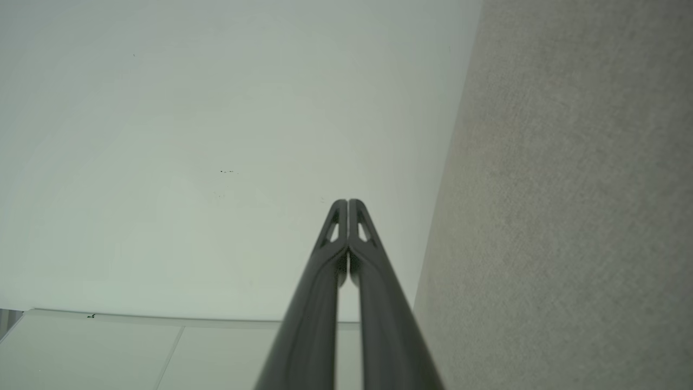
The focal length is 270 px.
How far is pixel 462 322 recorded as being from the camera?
0.975ft

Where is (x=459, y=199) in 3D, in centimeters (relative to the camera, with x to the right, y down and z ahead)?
(13.3, 0.8, 30.7)

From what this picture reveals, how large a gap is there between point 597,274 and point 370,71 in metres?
0.501

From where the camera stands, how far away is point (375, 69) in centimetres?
53.3

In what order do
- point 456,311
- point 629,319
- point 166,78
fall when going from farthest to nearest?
point 166,78, point 456,311, point 629,319

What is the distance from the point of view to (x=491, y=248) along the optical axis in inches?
9.36

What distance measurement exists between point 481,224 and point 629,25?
177 mm

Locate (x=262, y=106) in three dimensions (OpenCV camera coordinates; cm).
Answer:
(-17.7, -18.2, 56.3)

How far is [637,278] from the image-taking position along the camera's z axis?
0.117m

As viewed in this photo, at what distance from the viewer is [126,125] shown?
1.852ft

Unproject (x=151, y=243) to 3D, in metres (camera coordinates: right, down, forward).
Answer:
(-0.534, 0.142, 0.712)

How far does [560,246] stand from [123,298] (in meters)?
1.106

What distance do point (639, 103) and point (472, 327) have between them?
0.243m

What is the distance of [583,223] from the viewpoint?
0.478 feet

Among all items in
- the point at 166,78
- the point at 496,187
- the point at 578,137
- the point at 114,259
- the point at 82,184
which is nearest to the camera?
the point at 578,137

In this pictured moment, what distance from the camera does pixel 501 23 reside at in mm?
225

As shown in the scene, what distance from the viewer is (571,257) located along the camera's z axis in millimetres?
153

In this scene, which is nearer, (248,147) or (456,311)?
(456,311)

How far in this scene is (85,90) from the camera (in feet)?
1.730

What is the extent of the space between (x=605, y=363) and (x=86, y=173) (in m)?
0.913

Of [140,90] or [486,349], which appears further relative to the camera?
[140,90]

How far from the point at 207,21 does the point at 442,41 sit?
0.454 meters

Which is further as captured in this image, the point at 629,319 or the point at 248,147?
the point at 248,147
